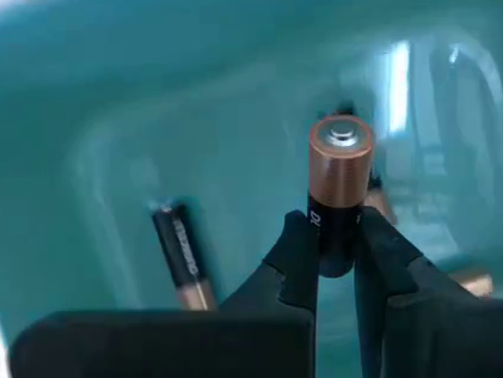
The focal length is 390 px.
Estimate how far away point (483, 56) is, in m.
0.135
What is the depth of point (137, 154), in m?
0.159
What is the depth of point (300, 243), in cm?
8.5
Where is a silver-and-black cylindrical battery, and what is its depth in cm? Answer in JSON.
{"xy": [171, 218], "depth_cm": 15.3}
